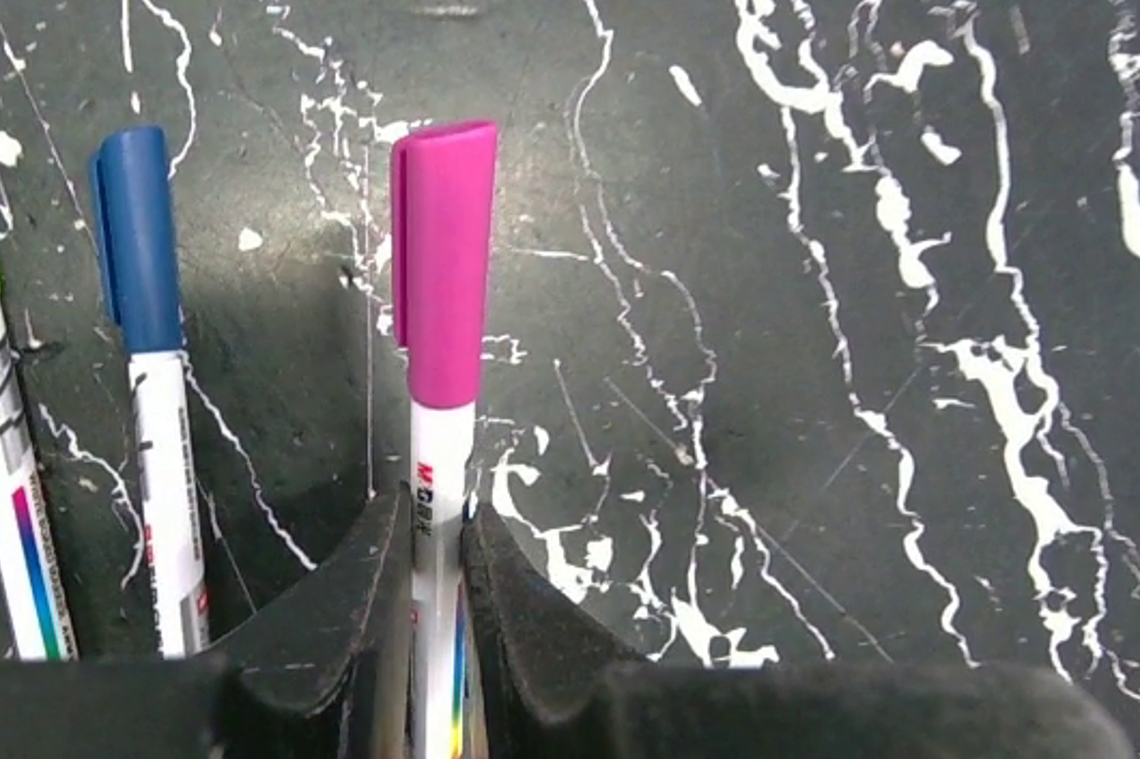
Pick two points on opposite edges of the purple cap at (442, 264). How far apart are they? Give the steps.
Actual size ≈ 1.3 cm
Opposite edges: (394, 264), (487, 264)
Size in the image = 487 - 394 = 93 px
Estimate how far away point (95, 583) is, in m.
0.171
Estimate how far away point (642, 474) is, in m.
0.195
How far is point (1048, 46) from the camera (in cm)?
20.8
